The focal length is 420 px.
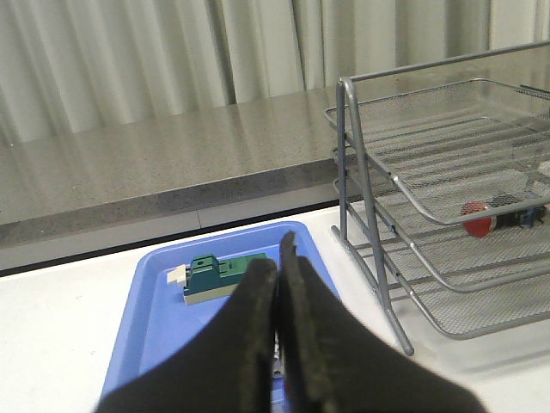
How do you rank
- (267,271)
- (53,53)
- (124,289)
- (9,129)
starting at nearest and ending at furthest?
1. (267,271)
2. (124,289)
3. (53,53)
4. (9,129)

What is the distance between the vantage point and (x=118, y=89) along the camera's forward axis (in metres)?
1.22

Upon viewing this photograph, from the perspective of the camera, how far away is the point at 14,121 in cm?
122.2

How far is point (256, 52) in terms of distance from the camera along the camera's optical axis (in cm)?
126.8

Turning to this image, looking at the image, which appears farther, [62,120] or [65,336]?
[62,120]

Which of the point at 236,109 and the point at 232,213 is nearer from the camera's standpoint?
the point at 232,213

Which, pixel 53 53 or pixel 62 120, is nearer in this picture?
pixel 53 53

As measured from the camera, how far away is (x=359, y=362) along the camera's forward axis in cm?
6.6

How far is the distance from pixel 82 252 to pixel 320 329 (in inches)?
29.64

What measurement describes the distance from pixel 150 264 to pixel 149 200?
123mm

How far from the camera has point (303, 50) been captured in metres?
1.27

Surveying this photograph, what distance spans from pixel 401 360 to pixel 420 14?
4.629ft

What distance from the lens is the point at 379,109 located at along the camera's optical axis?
65.5 cm

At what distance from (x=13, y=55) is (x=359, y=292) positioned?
1159mm

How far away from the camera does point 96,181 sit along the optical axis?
815 millimetres

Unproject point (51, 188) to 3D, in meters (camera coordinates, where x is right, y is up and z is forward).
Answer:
(-0.431, -0.003, 0.819)

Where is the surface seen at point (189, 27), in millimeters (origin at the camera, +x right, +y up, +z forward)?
(-244, 454, 1201)

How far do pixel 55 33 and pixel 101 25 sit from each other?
13.5 cm

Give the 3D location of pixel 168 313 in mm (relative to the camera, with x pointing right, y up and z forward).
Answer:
(-142, -166, 558)

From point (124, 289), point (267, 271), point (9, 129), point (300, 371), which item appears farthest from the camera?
point (9, 129)

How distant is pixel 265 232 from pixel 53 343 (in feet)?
1.06

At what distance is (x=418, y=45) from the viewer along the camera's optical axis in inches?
52.68

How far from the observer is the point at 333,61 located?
4.197ft
